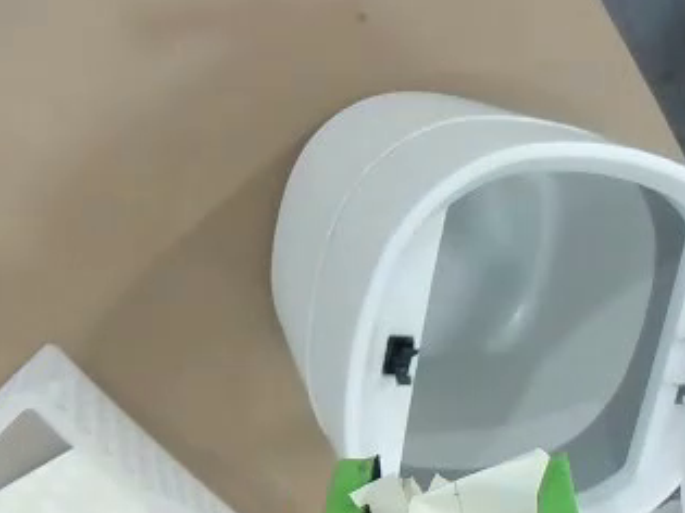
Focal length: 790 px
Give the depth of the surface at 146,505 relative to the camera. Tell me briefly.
10.7 inches or so.
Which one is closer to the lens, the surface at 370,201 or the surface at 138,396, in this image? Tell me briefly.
The surface at 370,201 is nearer the lens.
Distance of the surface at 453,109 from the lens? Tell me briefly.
Looks like 10.2 inches.
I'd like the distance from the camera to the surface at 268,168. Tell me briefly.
The camera is 12.7 inches from the surface at 268,168.
